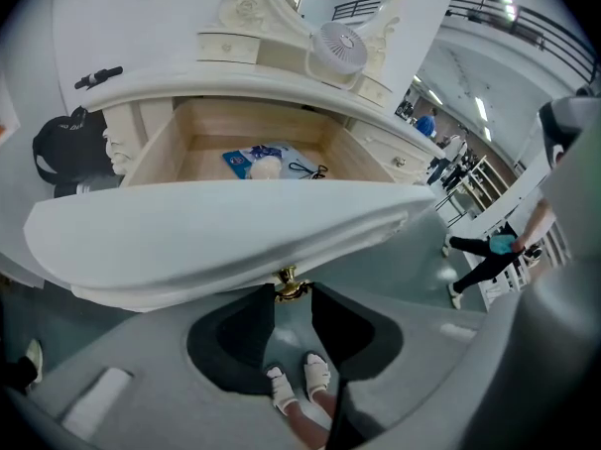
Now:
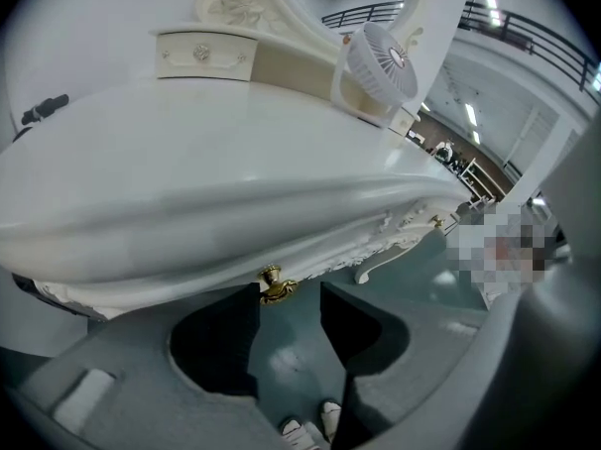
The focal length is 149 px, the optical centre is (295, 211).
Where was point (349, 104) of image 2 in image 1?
[315, 74]
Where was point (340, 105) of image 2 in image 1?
[310, 75]
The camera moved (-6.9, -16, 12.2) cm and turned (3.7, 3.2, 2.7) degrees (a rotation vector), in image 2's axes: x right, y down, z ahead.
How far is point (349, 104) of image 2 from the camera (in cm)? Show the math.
Same point in image 1: (315, 74)
Lens distortion: too large to triangulate
Estimated depth ≈ 19.9 cm
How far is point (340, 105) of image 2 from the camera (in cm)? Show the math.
Same point in image 1: (310, 75)
Lens distortion: too large to triangulate
Estimated depth ≈ 20.4 cm
